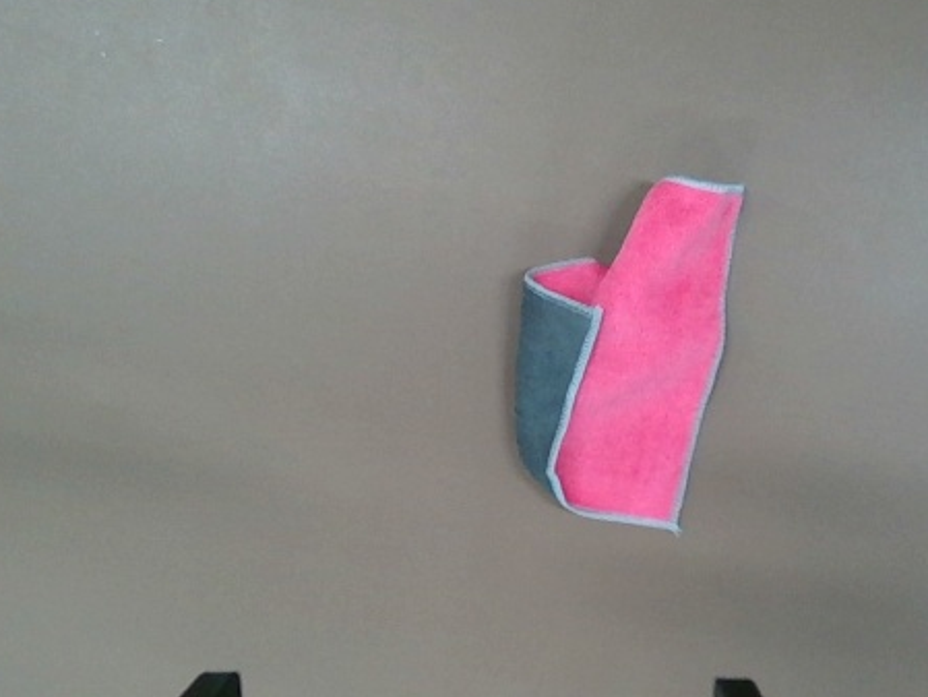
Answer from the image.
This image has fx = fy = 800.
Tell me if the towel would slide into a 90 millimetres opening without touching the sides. nope
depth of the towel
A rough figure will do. about 518 millimetres
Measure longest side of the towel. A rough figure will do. about 208 millimetres
